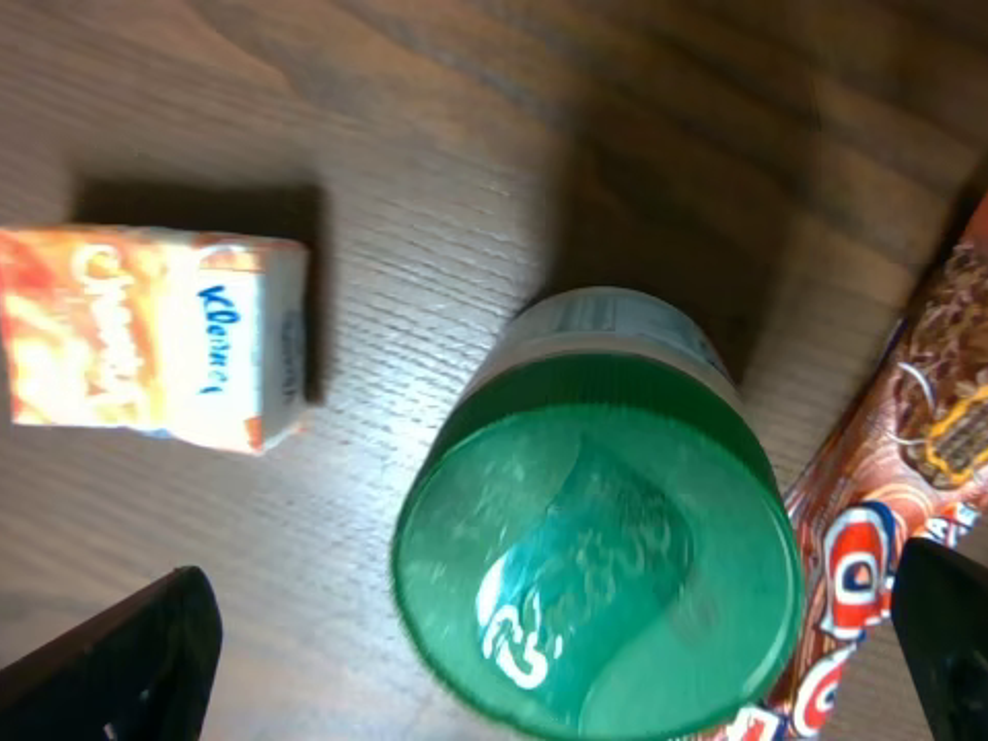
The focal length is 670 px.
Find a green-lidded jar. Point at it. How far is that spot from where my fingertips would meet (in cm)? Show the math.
Where the fingertips would meet: pixel (538, 613), depth ≈ 9.5 cm
Green-lidded jar: pixel (597, 544), depth ≈ 10.2 cm
Forward = object depth - fingertip depth = 10.2 - 9.5 = 0.7 cm
Right of the fingertips ≈ 0.9 cm
Down from the fingertips ≈ -0.8 cm
Total distance = √(forward² + right² + down²) = √(0.7² + 0.9² + (-0.8)²) = 1.4 cm
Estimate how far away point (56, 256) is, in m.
0.162
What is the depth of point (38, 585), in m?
0.232
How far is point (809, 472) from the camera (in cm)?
18.0
